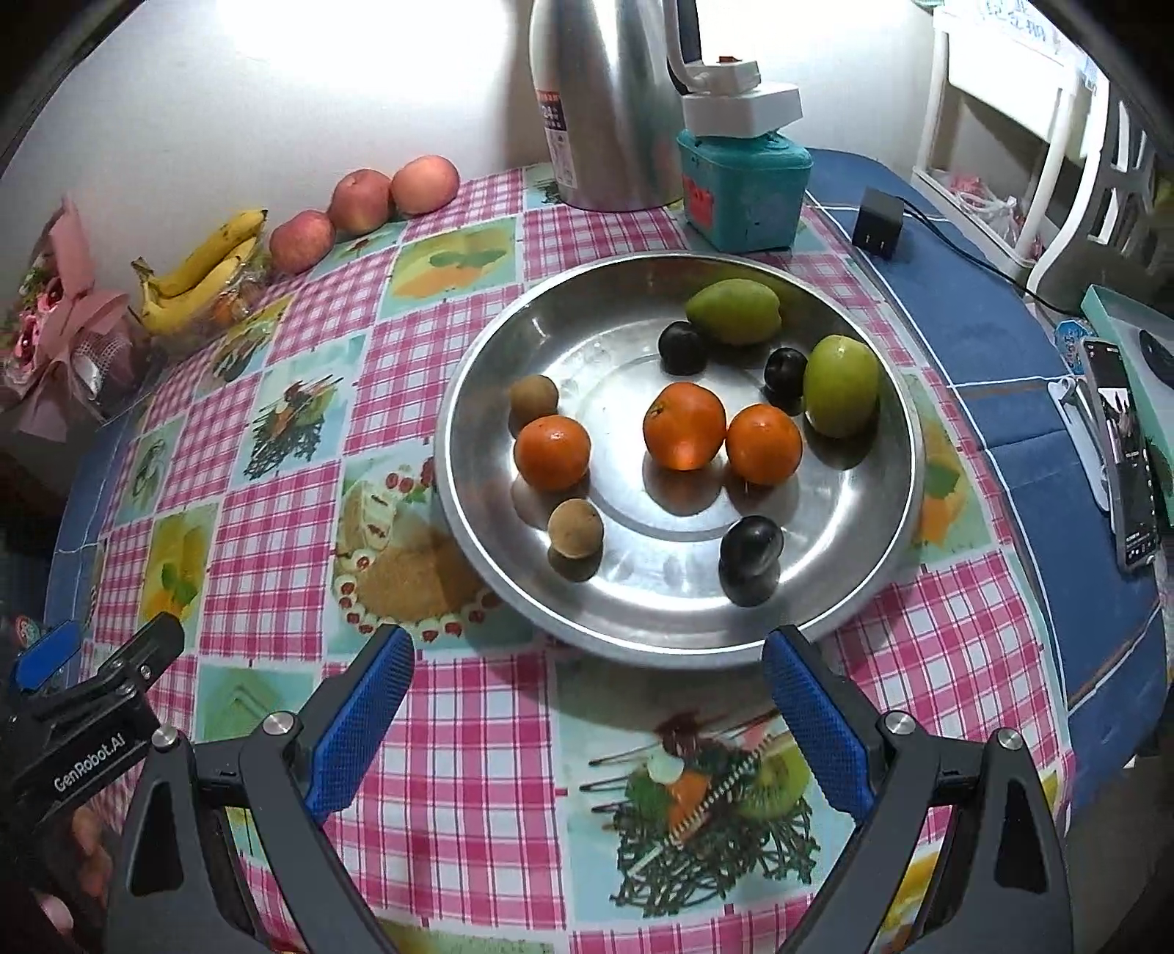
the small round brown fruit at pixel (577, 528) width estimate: 2.4 cm
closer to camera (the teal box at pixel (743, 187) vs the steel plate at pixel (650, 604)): The steel plate
